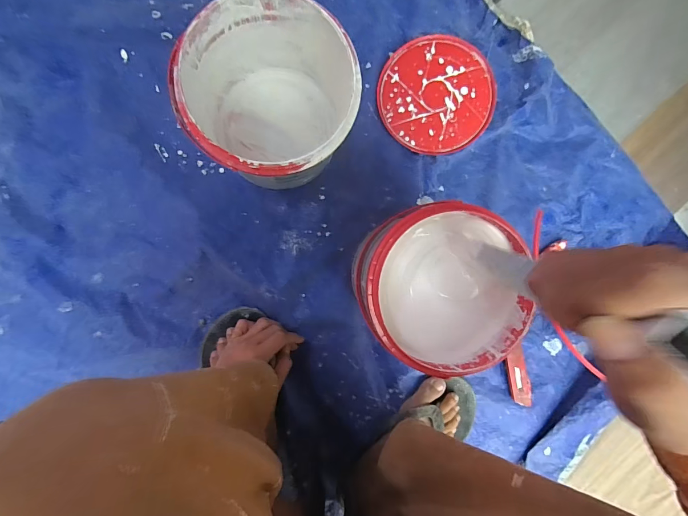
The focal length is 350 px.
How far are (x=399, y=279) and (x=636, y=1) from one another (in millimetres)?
627

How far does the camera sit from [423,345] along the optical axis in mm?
427

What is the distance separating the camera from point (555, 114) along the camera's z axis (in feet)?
1.842

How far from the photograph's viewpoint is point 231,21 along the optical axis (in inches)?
14.73

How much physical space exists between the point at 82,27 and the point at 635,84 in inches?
34.59

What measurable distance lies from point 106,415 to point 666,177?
0.825 m

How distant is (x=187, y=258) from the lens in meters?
0.494

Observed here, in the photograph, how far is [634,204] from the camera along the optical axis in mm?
582

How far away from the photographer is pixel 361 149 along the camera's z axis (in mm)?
529

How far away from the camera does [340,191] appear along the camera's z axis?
1.743 ft

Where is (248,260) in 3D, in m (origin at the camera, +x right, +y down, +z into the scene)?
(-0.140, 0.004, 0.502)

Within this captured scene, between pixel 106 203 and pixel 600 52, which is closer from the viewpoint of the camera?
pixel 106 203

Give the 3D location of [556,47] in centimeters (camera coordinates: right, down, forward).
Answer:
(34.5, -34.3, 57.3)

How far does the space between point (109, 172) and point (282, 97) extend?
0.277 m

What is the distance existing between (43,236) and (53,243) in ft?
0.048

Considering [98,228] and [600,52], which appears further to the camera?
[600,52]

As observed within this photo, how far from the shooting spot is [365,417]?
0.545m

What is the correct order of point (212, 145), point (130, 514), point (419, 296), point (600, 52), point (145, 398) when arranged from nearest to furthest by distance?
1. point (130, 514)
2. point (145, 398)
3. point (212, 145)
4. point (419, 296)
5. point (600, 52)

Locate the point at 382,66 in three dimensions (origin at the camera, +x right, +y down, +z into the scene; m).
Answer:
(0.059, -0.296, 0.534)

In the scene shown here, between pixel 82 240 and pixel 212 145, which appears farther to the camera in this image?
pixel 82 240

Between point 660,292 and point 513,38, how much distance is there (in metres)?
0.543

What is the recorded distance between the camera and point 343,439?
0.552m

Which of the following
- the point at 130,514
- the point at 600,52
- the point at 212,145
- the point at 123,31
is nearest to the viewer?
the point at 130,514
